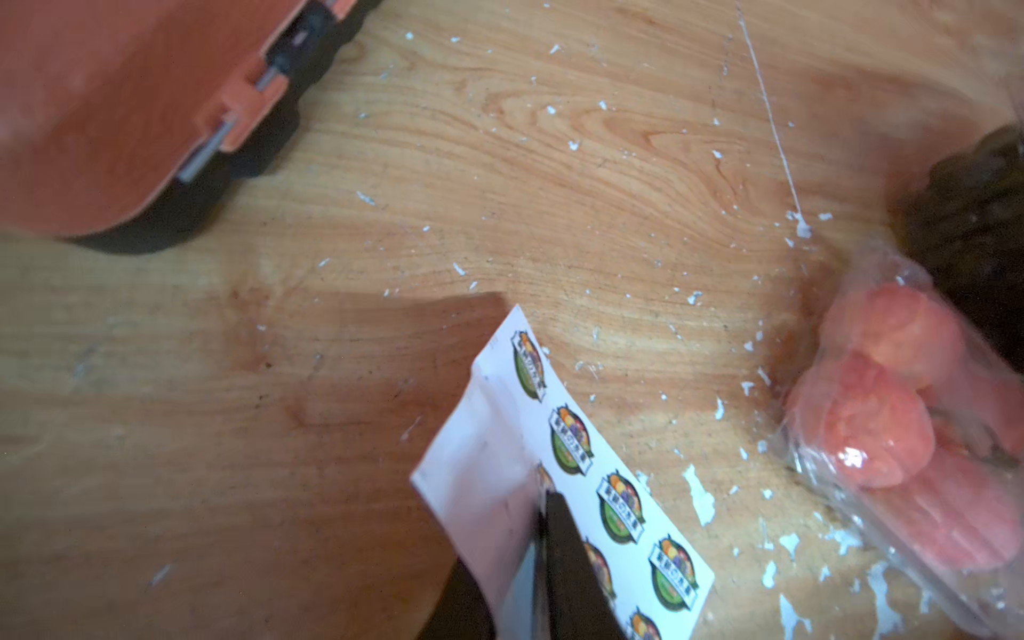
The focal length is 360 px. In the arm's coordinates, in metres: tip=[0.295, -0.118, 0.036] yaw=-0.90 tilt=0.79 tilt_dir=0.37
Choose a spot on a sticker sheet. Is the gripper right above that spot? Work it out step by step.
Sticker sheet: pixel (485, 516)
Where the gripper would land: (518, 512)
Gap right in the image ≈ -0.014 m
Gap up in the image ≈ 0.005 m
Image right, in the arm's axes = (cos(yaw), sin(yaw)) = (cos(-0.90), sin(-0.90)) = (0.622, -0.783)
Image up, in the arm's axes = (-sin(yaw), cos(yaw)) = (0.783, 0.622)
Move = gap right × image right + gap up × image up = -0.014 × (0.622, -0.783) + 0.005 × (0.783, 0.622) = (-0.005, 0.014) m
Goal = tip + move = (0.295, -0.118) + (-0.005, 0.014) = (0.290, -0.104) m
Distance to move = √((-0.005)² + 0.014²) = 0.015 m
Lined up (within 0.02 m)? 0.015 < 0.02, so yes
